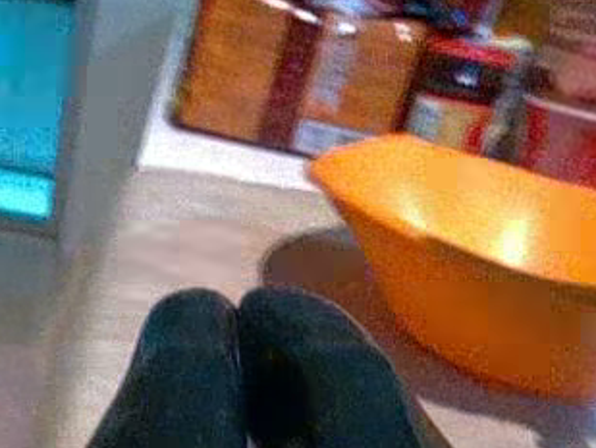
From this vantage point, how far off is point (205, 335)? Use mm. 84 millimeters
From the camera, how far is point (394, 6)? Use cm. 59.1 centimeters
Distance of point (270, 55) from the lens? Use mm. 591 millimeters
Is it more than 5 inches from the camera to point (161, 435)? no
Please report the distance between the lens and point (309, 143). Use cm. 61.5 centimeters
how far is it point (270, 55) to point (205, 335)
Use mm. 525 millimeters
